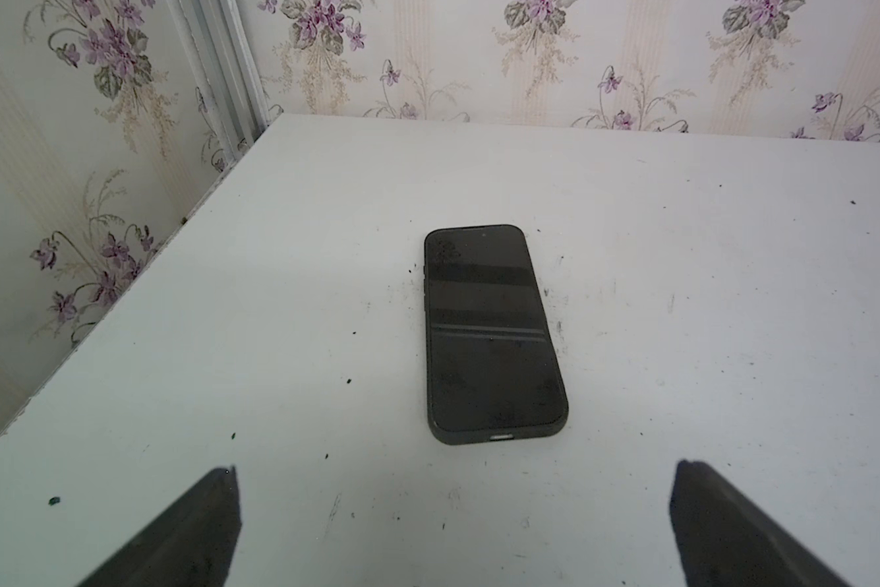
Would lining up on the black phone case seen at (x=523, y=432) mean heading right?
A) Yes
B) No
A
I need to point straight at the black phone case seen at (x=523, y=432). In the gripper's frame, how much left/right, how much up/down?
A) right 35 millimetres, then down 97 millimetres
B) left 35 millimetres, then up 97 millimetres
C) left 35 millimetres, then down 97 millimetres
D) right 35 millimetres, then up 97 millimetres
A
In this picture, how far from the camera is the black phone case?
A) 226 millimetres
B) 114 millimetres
A
